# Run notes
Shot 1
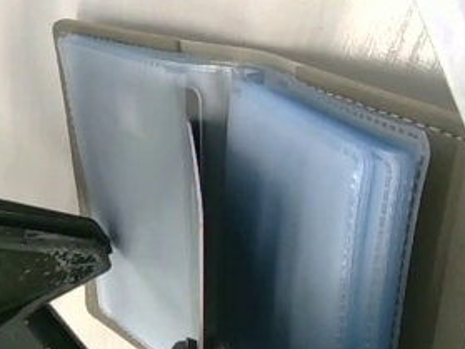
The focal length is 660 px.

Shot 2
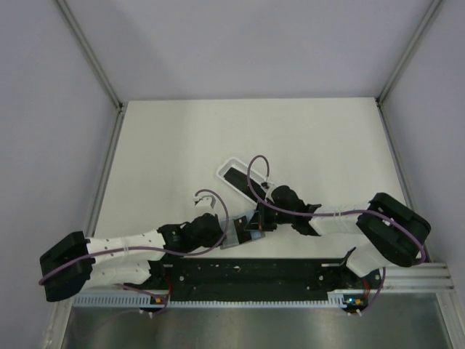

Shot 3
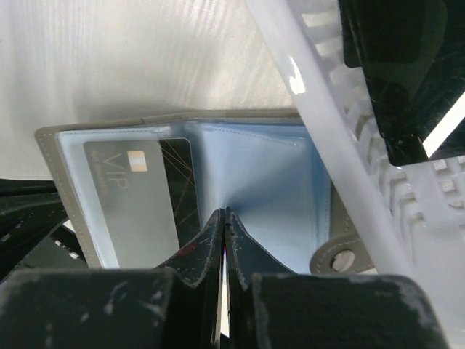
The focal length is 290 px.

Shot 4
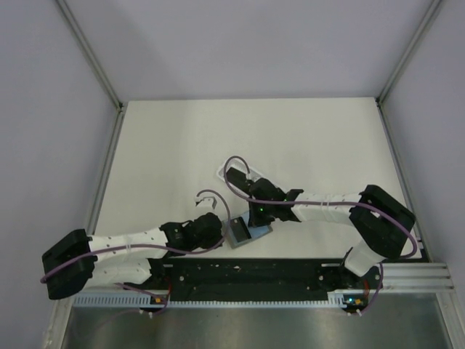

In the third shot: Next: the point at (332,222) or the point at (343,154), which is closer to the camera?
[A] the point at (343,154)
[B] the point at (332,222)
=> A
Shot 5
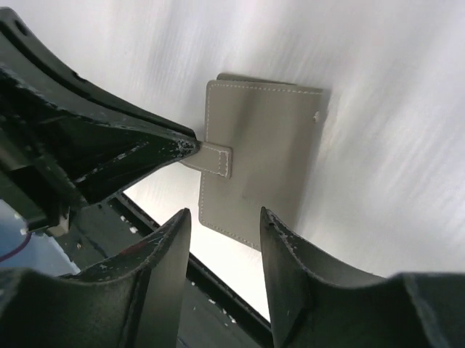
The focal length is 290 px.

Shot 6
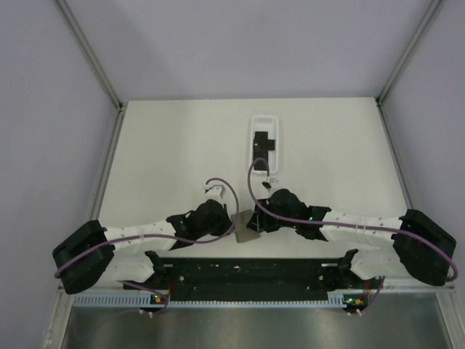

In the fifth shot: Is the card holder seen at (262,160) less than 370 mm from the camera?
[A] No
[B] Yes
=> B
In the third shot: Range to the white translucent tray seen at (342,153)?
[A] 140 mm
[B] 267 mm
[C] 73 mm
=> C
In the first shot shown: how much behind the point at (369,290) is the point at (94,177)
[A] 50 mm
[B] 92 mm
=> B
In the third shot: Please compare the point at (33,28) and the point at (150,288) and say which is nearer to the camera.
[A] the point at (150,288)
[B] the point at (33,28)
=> A
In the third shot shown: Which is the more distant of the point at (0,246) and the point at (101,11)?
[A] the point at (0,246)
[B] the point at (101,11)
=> A
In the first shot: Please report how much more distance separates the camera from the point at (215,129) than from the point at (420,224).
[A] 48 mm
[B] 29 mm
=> B
